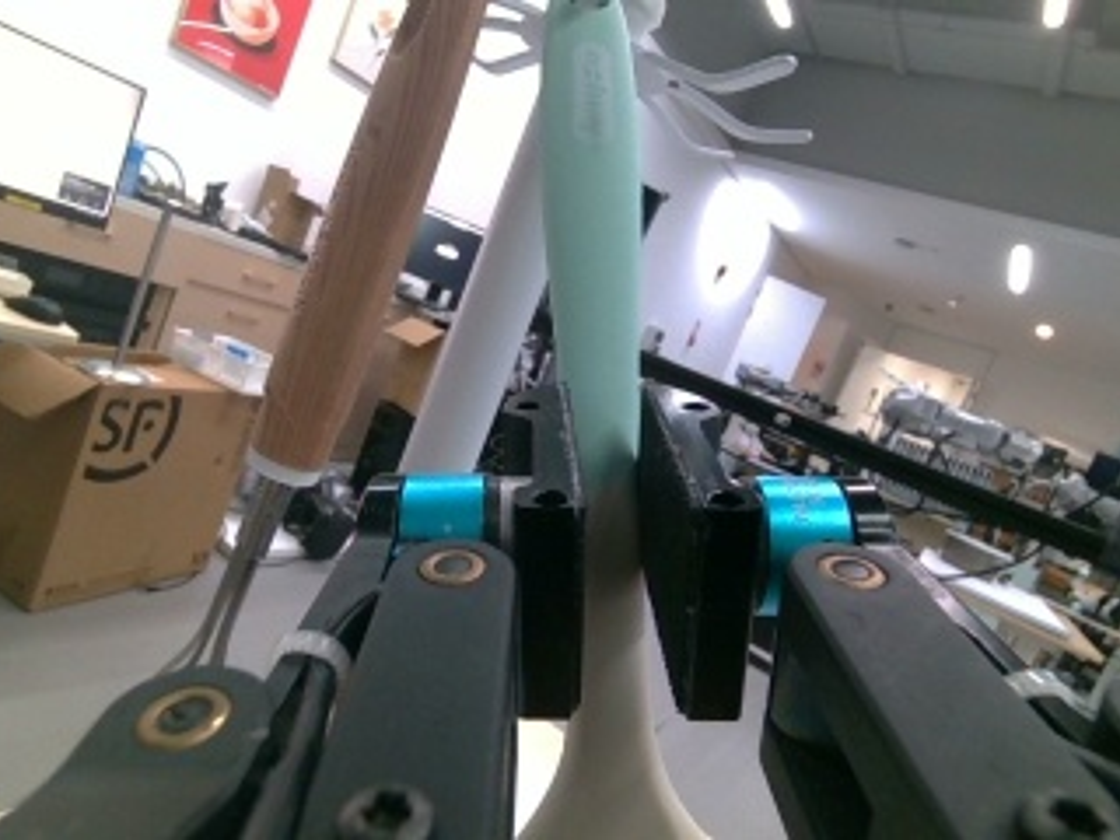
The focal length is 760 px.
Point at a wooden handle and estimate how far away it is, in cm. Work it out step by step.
Location: (376, 211)
Edges: (325, 214), (411, 244)
Apparent size = sqrt((411 - 325)^2 + (244 - 214)^2) = 91 px
True size ≈ 1.9 cm
Depth = focal length * true size / apparent size = 760 * 1.9 / 91 = 15.9 cm
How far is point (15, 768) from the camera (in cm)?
119.6
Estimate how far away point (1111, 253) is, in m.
4.794
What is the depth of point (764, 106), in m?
5.668
